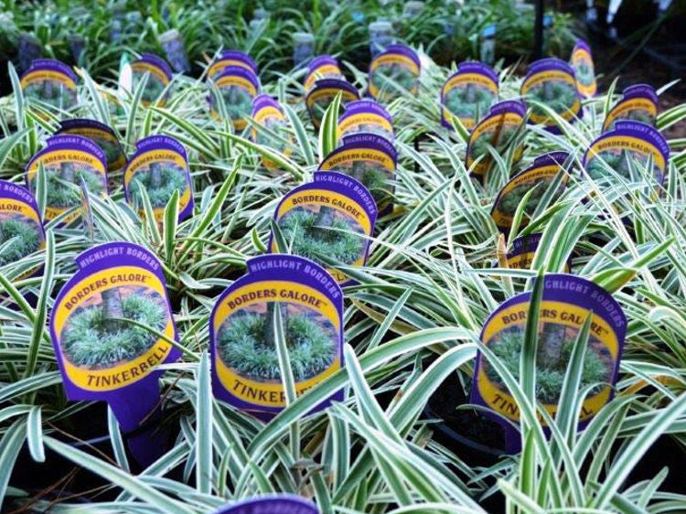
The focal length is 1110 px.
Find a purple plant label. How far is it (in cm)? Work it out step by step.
Pixel: (114, 329)
Endpoints: (112, 243), (125, 430)
Apparent size = sqrt((125 - 112)^2 + (430 - 243)^2) = 187 px
True size: about 10.9 cm
Depth = focal length * true size / apparent size = 1110 * 10.9 / 187 = 64.7 cm
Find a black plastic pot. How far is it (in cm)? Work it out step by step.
Pixel: (464, 426)
Endpoints: (434, 392), (495, 463)
Apparent size = sqrt((495 - 434)^2 + (463 - 392)^2) = 94 px
True size: about 5.8 cm
Depth = focal length * true size / apparent size = 1110 * 5.8 / 94 = 68.5 cm
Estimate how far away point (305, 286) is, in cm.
63.3
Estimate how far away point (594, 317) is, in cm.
61.6
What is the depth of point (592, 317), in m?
0.615
